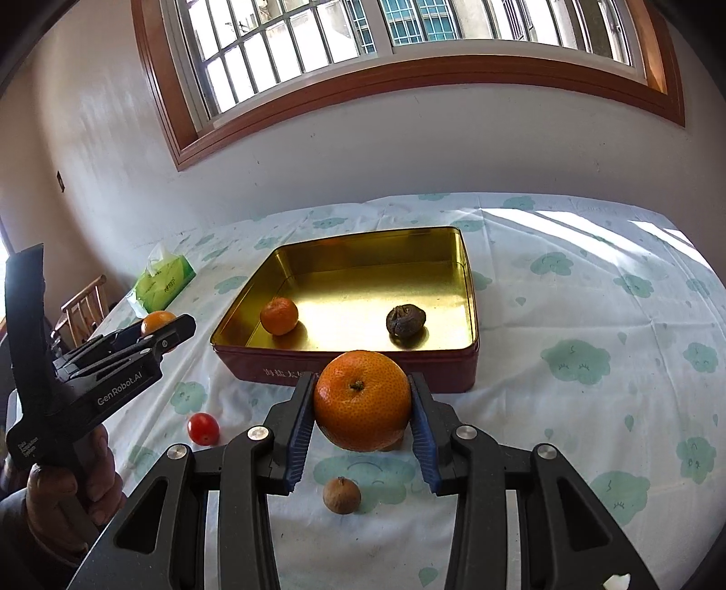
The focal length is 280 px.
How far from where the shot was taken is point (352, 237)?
12.93 inches

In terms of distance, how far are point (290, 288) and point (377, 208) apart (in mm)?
237

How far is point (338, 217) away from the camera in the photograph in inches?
19.97

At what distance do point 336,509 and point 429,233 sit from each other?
281 millimetres

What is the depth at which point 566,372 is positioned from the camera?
0.179 m

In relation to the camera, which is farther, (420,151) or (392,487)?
(420,151)

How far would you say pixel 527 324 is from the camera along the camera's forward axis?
0.226 meters

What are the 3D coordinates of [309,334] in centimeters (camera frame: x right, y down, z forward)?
(-5.4, 2.6, 28.8)

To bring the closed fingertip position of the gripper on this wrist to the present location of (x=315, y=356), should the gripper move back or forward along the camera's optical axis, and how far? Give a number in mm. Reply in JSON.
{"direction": "forward", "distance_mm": 71}

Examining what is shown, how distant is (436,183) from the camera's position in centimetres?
58.3

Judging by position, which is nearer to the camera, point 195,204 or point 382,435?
point 382,435

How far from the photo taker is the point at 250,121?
584 mm

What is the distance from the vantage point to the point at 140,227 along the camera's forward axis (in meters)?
1.067

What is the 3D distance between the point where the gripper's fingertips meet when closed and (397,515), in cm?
9.7

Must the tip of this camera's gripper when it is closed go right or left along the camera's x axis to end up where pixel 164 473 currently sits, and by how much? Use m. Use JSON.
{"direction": "left", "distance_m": 0.054}

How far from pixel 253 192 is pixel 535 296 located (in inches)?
31.38

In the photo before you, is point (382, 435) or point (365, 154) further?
point (365, 154)

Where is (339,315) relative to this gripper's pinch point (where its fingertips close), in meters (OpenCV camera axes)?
(-0.024, -0.030, 0.172)

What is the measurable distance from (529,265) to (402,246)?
157 millimetres

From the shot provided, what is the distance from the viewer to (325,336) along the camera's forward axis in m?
0.281

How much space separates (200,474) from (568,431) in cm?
21.5

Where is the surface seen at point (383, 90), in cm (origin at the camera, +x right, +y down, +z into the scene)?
(4.8, -46.8, 46.1)

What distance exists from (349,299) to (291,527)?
0.238 m

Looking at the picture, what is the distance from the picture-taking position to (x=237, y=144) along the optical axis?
65.1 centimetres

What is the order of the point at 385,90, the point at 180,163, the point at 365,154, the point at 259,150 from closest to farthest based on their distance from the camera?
the point at 385,90, the point at 365,154, the point at 259,150, the point at 180,163

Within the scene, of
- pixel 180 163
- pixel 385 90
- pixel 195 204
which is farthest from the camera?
pixel 195 204

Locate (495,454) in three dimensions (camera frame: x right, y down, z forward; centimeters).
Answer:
(3.7, 4.0, 6.3)
